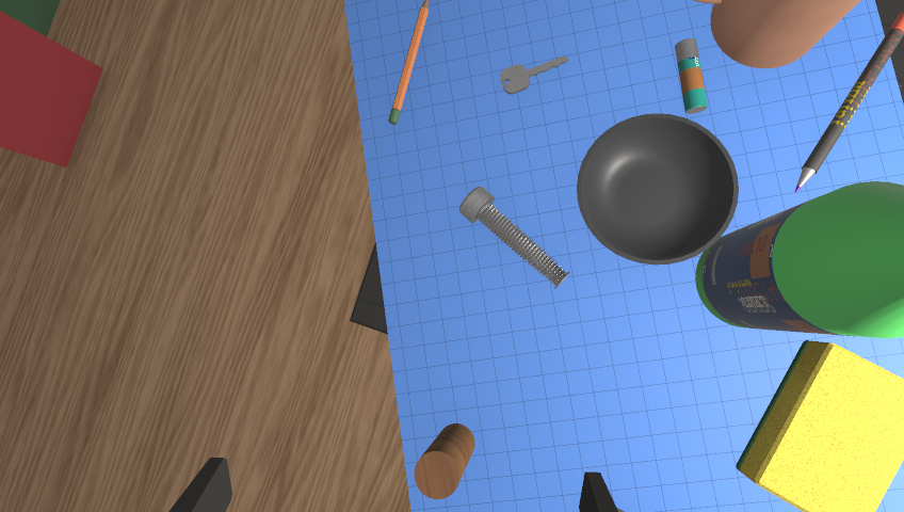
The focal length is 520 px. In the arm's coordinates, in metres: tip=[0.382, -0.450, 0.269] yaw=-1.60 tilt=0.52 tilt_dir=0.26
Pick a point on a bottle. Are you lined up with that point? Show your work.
Bottle: at (814, 267)
Going straight down, the gripper lands at: (489, 373)
Offset right in the picture ≈ 0.146 m
Offset up in the picture ≈ 0.067 m
Picture right, in the arm's axes = (cos(yaw), sin(yaw)) = (cos(-1.60), sin(-1.60)) = (-0.029, -1.000)
Picture up, in the arm's axes = (-sin(yaw), cos(yaw)) = (1.000, -0.029)
Move = offset right × picture right + offset up × picture up = 0.146 × (-0.029, -1.000) + 0.067 × (1.000, -0.029) = (0.063, -0.148) m
Goal = tip + move = (0.382, -0.450) + (0.063, -0.148) = (0.445, -0.598) m
Distance to move = √(0.063² + (-0.148)²) = 0.161 m
Lined up (within 0.02 m)? 0.161 ≥ 0.02, so no
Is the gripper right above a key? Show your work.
Key: at (522, 75)
Going straight down, the gripper lands at: (489, 373)
Offset right in the picture ≈ 0.020 m
Offset up in the picture ≈ 0.222 m
Picture right, in the arm's axes = (cos(yaw), sin(yaw)) = (cos(-1.60), sin(-1.60)) = (-0.029, -1.000)
Picture up, in the arm's axes = (-sin(yaw), cos(yaw)) = (1.000, -0.029)
Move = offset right × picture right + offset up × picture up = 0.020 × (-0.029, -1.000) + 0.222 × (1.000, -0.029) = (0.221, -0.026) m
Goal = tip + move = (0.382, -0.450) + (0.221, -0.026) = (0.603, -0.476) m
Distance to move = √(0.221² + (-0.026)²) = 0.223 m
Lined up (within 0.02 m)? 0.223 ≥ 0.02, so no
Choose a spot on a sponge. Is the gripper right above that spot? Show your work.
Sponge: at (829, 433)
Going straight down, the gripper lands at: (489, 373)
Offset right in the picture ≈ 0.206 m
Offset up in the picture ≈ -0.020 m
Picture right, in the arm's axes = (cos(yaw), sin(yaw)) = (cos(-1.60), sin(-1.60)) = (-0.029, -1.000)
Picture up, in the arm's axes = (-sin(yaw), cos(yaw)) = (1.000, -0.029)
Move = offset right × picture right + offset up × picture up = 0.206 × (-0.029, -1.000) + (-0.020) × (1.000, -0.029) = (-0.026, -0.205) m
Goal = tip + move = (0.382, -0.450) + (-0.026, -0.205) = (0.356, -0.655) m
Distance to move = √((-0.026)² + (-0.205)²) = 0.207 m
Lined up (within 0.02 m)? 0.207 ≥ 0.02, so no
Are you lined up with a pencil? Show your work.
Pencil: at (408, 63)
Going straight down, the gripper lands at: (489, 373)
Offset right in the picture ≈ -0.069 m
Offset up in the picture ≈ 0.232 m
Picture right, in the arm's axes = (cos(yaw), sin(yaw)) = (cos(-1.60), sin(-1.60)) = (-0.029, -1.000)
Picture up, in the arm's axes = (-sin(yaw), cos(yaw)) = (1.000, -0.029)
Move = offset right × picture right + offset up × picture up = -0.069 × (-0.029, -1.000) + 0.232 × (1.000, -0.029) = (0.234, 0.062) m
Goal = tip + move = (0.382, -0.450) + (0.234, 0.062) = (0.616, -0.388) m
Distance to move = √(0.234² + 0.062²) = 0.242 m
Lined up (within 0.02 m)? 0.242 ≥ 0.02, so no
